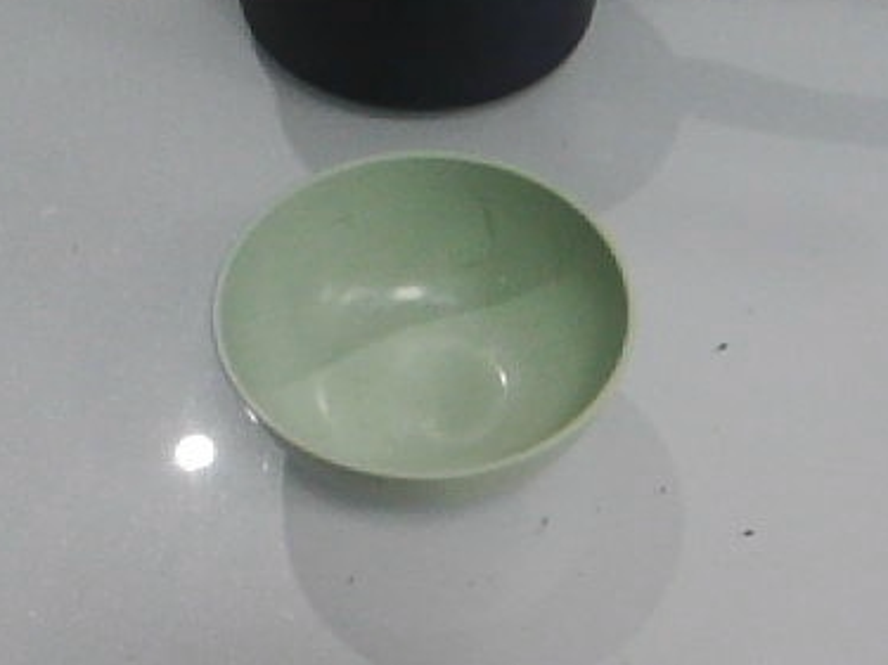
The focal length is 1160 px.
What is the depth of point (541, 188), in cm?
42.0
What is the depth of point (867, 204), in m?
0.506
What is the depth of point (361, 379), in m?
0.436
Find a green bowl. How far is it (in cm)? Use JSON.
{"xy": [422, 315], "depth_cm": 45.1}
